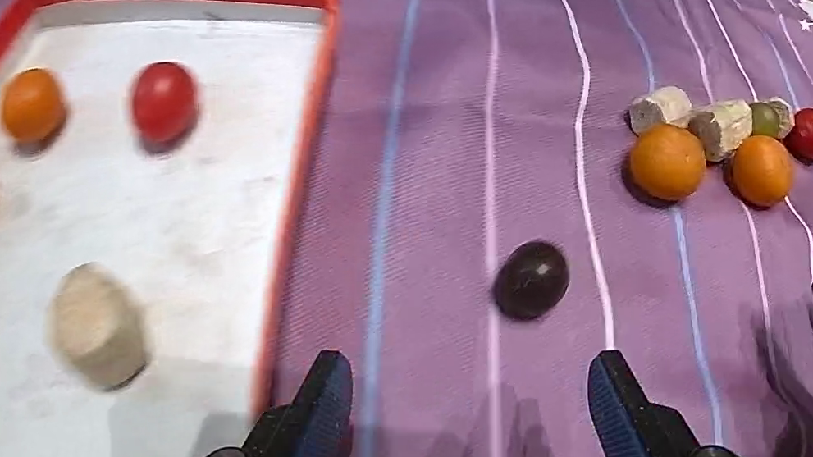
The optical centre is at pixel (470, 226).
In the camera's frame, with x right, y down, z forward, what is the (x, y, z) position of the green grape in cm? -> (16.0, -6.0, 23.5)
